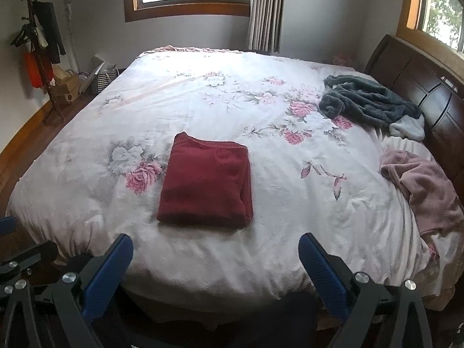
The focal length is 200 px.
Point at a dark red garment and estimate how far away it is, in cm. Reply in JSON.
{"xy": [207, 182], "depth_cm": 53.1}
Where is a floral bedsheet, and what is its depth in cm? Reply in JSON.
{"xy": [93, 188], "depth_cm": 55.2}
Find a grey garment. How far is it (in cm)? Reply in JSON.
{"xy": [359, 98], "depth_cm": 80.2}
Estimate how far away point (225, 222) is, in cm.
49.1
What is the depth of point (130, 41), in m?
1.851
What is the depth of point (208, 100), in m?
0.935
